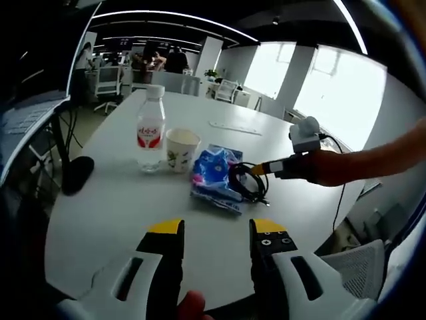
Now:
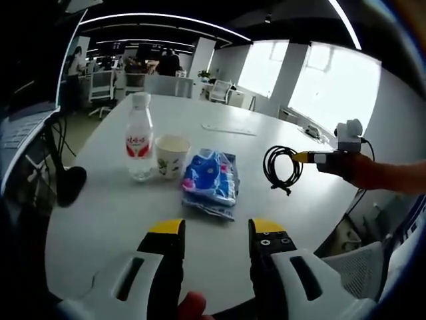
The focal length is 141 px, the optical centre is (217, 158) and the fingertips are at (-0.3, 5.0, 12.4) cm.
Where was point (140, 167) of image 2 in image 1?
[149, 158]
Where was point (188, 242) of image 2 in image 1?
[190, 239]
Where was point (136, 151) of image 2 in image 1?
[147, 142]
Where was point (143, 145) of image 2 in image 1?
[154, 136]
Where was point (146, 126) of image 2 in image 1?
[159, 118]
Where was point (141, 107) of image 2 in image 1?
[155, 98]
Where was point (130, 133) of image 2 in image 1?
[142, 124]
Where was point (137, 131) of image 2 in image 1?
[149, 122]
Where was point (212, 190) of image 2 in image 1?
[221, 183]
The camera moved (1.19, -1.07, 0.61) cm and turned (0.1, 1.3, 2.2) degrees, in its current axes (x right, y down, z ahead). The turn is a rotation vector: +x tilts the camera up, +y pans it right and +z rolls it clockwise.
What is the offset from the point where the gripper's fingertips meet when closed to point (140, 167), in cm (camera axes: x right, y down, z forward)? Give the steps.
Match in image 1: (149, 158)
Lens distortion: too large to triangulate
Depth: about 24.6 cm
Right of the camera: about -15.1 cm
Down from the camera: about 1.6 cm
From the fingertips = (right, down, depth) - fingertips = (-15.1, 1.6, 24.6) - (-0.3, 5.0, 12.4) = (-14.8, -3.4, 12.2) cm
Is that point where the fingertips would close? no
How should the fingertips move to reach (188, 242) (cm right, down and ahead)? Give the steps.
Match in image 1: (190, 239)
Lens distortion: too large to triangulate
Depth: about 19.3 cm
Right of the camera: about -4.5 cm
Down from the camera: about 13.3 cm
From the fingertips = (right, down, depth) - fingertips = (-4.5, 13.3, 19.3) - (-0.3, 5.0, 12.4) = (-4.2, 8.3, 6.9) cm
Is that point where the fingertips would close? no
